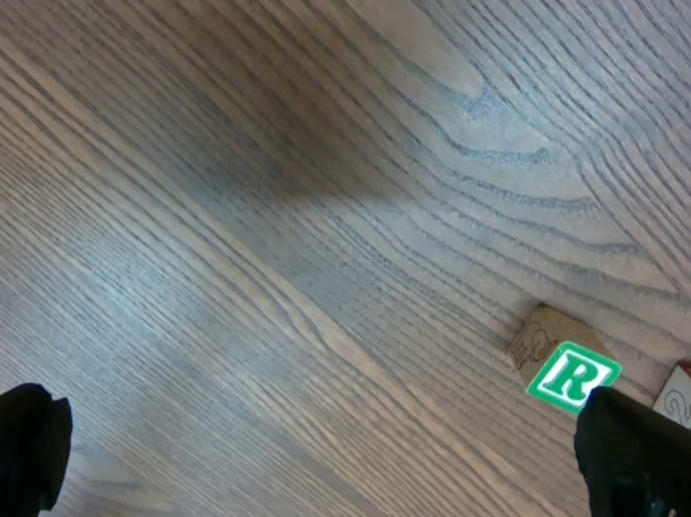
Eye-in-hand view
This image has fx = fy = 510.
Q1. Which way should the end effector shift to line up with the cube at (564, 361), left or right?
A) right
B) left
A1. A)

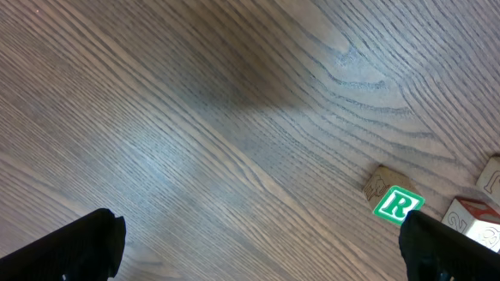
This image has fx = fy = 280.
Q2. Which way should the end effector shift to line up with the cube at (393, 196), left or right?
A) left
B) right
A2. B)

